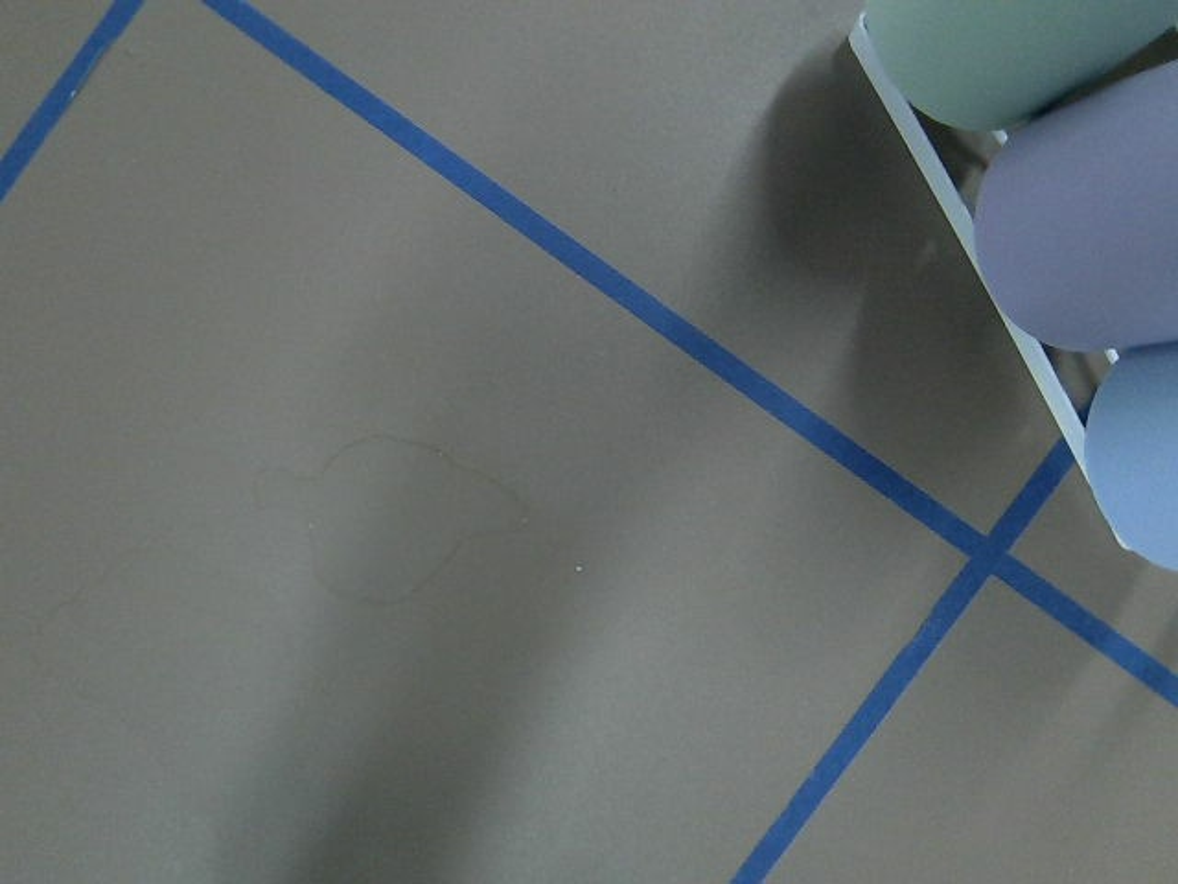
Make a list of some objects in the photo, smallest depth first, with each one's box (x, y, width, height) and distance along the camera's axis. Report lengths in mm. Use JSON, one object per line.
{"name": "green cup", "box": [867, 0, 311, 131], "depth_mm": 242}
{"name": "light blue cup", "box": [1086, 344, 92, 225], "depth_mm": 250}

